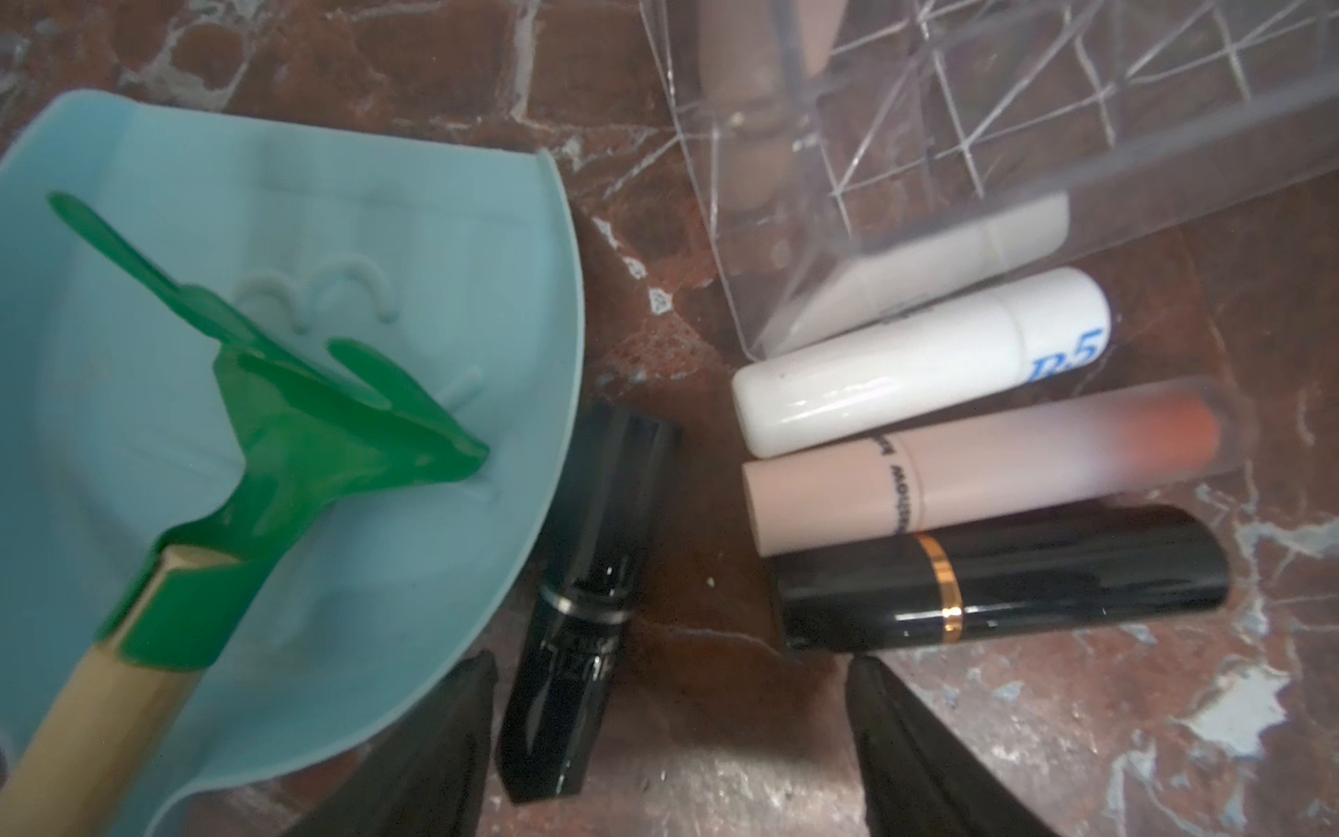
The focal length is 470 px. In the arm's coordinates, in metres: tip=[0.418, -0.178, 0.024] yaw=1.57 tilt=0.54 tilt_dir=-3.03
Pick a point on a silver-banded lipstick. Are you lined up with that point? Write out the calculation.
Silver-banded lipstick: pixel (580, 595)
Going straight down, the gripper lands at: (670, 656)
Offset right in the picture ≈ -0.016 m
Offset up in the picture ≈ 0.018 m
Picture right, in the arm's axes = (cos(yaw), sin(yaw)) = (cos(1.57), sin(1.57)) = (0.001, 1.000)
Picture up, in the arm's axes = (-sin(yaw), cos(yaw)) = (-1.000, 0.001)
Move = offset right * picture right + offset up * picture up = -0.016 * (0.001, 1.000) + 0.018 * (-1.000, 0.001) = (-0.018, -0.016) m
Goal = tip + move = (0.418, -0.178) + (-0.018, -0.016) = (0.400, -0.194) m
Distance to move = sqrt((-0.018)^2 + (-0.016)^2) = 0.024 m
Lined up (within 0.02 m)? 0.024 >= 0.02, so no
